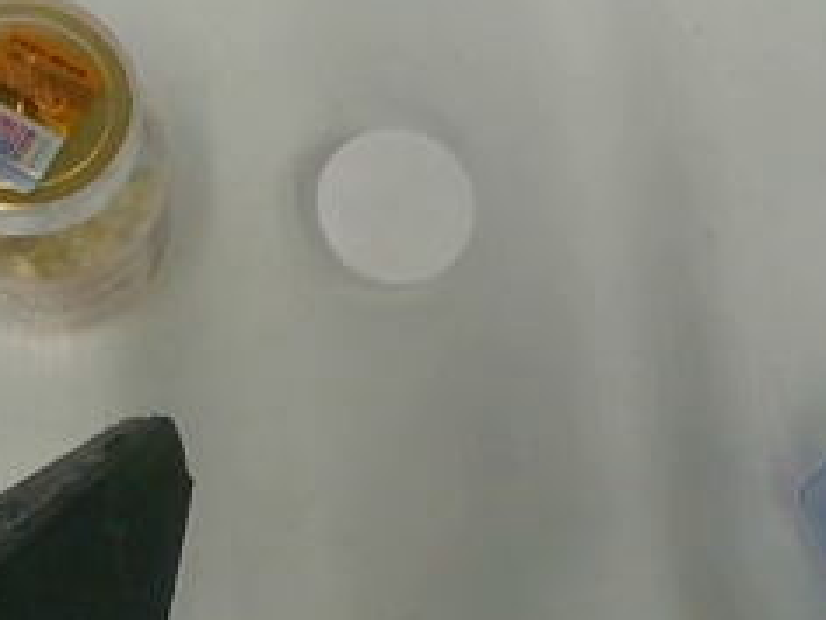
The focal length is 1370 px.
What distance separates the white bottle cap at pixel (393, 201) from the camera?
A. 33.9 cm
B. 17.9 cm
A. 33.9 cm
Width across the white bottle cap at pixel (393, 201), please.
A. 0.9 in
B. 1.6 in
B. 1.6 in
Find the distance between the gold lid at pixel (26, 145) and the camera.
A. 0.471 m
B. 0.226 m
B. 0.226 m
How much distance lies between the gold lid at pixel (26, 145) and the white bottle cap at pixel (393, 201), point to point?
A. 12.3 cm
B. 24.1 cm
A. 12.3 cm
